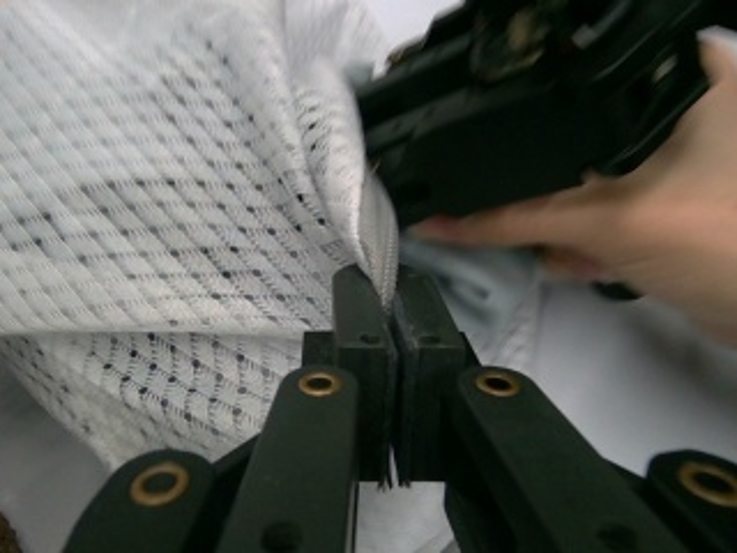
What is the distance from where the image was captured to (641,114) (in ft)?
0.39

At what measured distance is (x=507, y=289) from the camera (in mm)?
185

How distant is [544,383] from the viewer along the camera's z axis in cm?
18.8

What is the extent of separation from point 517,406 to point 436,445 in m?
0.02

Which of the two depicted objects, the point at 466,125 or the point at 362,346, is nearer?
the point at 362,346

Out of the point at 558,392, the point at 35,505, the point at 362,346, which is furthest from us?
the point at 558,392

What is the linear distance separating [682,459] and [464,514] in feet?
0.09

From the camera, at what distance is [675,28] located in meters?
0.11

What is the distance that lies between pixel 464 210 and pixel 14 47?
0.12 metres

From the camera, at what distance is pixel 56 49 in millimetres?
118

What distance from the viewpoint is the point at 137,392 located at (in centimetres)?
11.4

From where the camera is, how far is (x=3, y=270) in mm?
105

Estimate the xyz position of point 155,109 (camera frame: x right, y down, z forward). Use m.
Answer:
(-0.050, -0.039, 0.113)

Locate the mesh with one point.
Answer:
(148, 208)

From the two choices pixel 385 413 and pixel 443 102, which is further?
pixel 443 102

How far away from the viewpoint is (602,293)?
8.26 inches

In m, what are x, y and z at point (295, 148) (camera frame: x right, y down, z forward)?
(-0.016, -0.027, 0.105)

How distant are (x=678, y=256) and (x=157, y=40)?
0.474 feet
